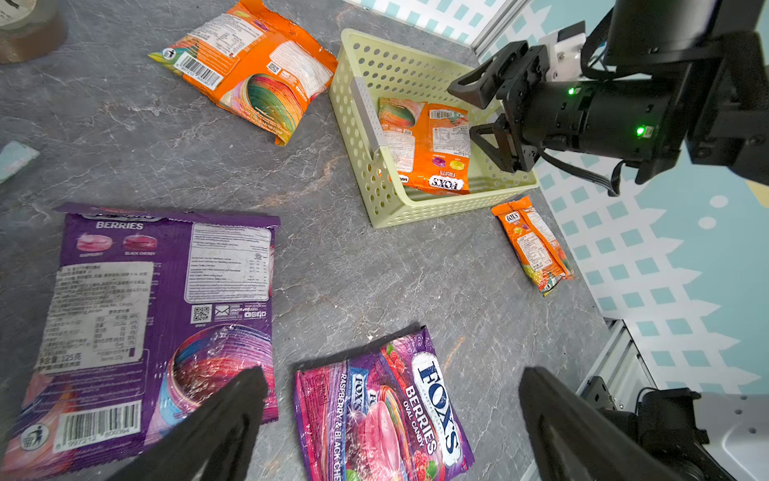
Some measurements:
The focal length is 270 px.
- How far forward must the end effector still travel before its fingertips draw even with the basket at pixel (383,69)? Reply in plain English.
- About 35.8cm.
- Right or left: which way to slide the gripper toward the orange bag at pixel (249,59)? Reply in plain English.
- I'd say left.
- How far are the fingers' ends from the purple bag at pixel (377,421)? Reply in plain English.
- My estimate: 16.9cm.
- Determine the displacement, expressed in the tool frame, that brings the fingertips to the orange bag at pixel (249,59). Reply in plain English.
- The gripper should go 14.5cm left, 11.3cm up and 26.6cm forward.
